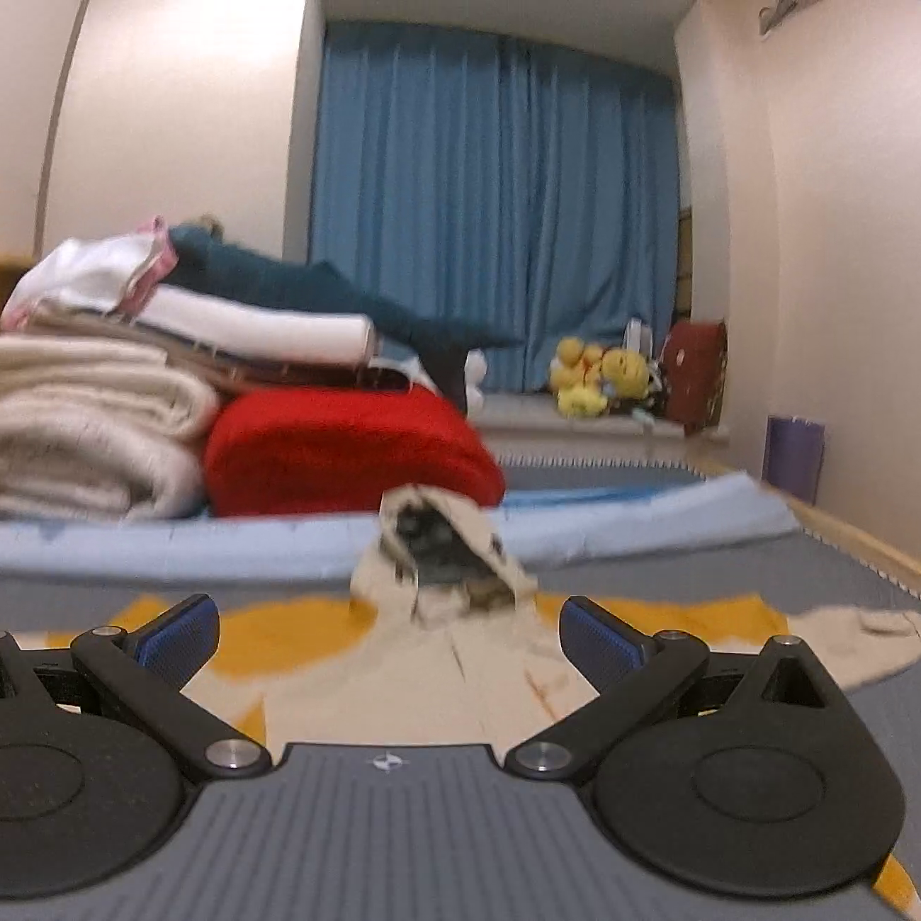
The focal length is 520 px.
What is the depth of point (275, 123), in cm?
125.9
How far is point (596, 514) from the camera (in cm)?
100.3
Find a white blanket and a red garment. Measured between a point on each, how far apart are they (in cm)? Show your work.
White blanket: pixel (129, 382), depth ≈ 92.3 cm
Red garment: pixel (298, 449), depth ≈ 93.3 cm
Offset across the image ≈ 37.3 cm
Depth offset = 93.3 − 92.3 = 1.0 cm
Total distance = √(offset across the image² + depth offset²) = √(37.3² + 1.0²) = 37.3 cm
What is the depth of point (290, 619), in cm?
64.4
